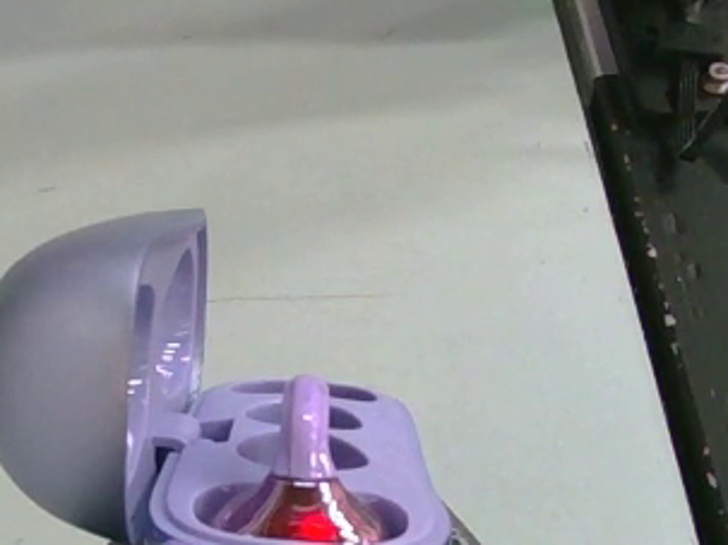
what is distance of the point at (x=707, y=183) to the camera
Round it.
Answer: 44 centimeters.
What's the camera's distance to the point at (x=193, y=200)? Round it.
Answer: 43 centimeters.
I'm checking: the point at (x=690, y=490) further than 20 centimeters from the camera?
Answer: Yes.
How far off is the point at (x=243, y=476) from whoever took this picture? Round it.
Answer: 9 centimeters.
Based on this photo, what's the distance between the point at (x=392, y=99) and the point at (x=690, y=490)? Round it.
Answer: 21 centimeters.
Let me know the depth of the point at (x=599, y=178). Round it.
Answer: 45 centimeters.
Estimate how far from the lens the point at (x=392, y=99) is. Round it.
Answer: 47 centimeters.
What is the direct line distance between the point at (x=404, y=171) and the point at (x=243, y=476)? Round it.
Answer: 36 centimeters.
